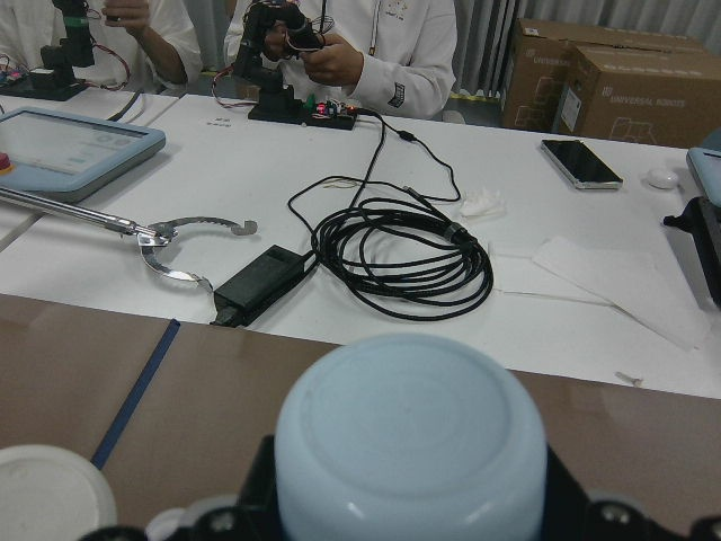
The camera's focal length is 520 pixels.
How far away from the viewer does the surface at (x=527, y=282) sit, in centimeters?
64.6 cm.
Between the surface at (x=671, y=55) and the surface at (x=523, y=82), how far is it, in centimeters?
68.6 cm.
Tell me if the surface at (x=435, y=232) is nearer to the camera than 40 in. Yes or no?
Yes.
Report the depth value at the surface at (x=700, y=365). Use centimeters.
55.5 cm.
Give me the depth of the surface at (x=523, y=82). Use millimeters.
2731 mm.
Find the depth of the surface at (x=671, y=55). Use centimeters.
248.6 cm.
